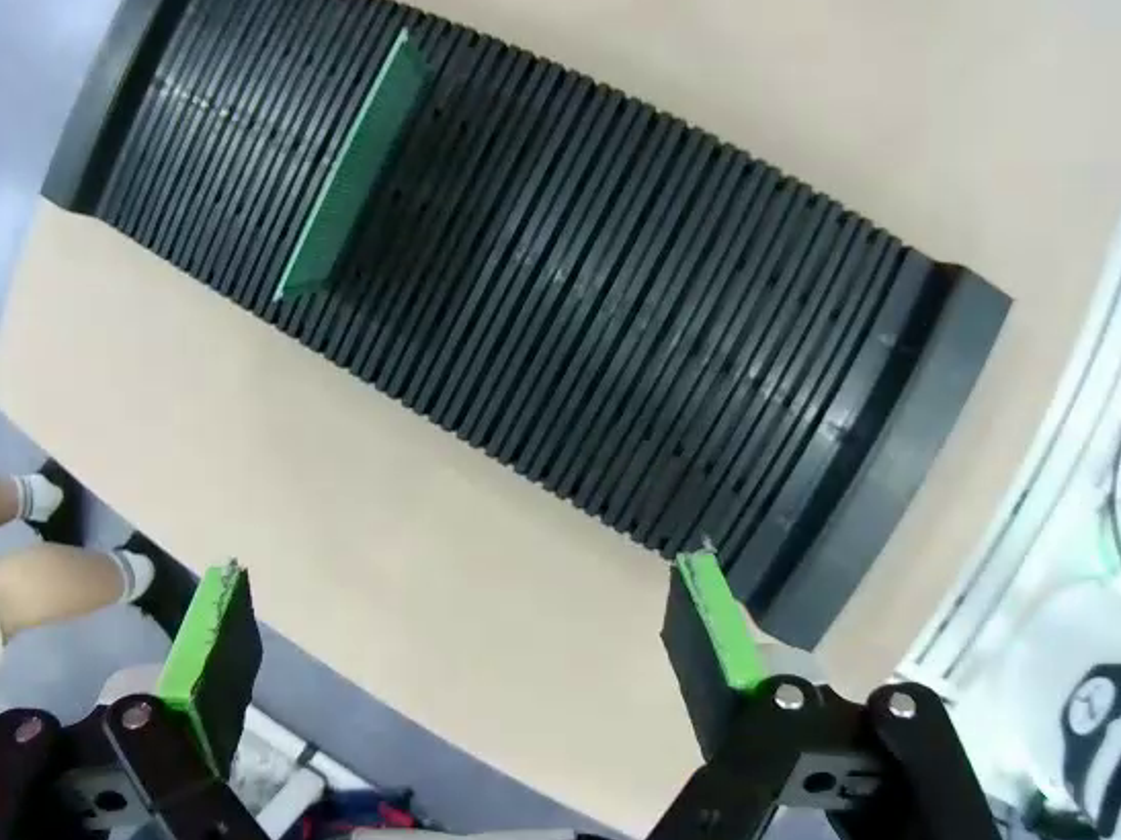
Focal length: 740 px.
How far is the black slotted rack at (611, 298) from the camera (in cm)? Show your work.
True size ~ 17.8 cm
Edges: (427, 417), (605, 87)
Size in the image = sqrt((605 - 427)**2 + (417 - 87)**2) = 375 px
Distance from the camera = focal length * true size / size in the image = 740 * 17.8 / 375 = 35.1 cm
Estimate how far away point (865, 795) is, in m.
0.08
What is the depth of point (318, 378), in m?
0.39
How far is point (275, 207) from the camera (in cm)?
37.0
